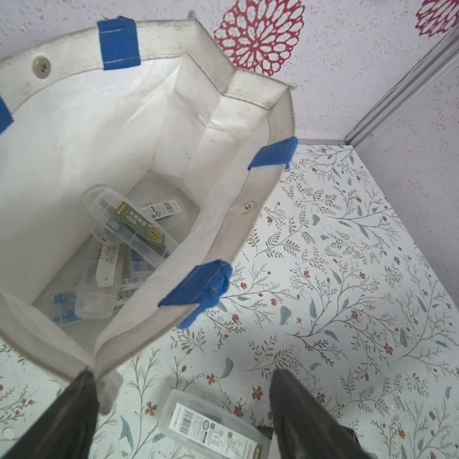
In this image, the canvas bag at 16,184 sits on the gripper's left.
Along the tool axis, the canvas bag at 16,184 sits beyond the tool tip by 5.9 inches.
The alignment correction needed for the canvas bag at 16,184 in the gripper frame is 5.7 inches left and 0.9 inches up.
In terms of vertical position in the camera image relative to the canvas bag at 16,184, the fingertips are further down.
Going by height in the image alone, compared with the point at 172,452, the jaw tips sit higher.
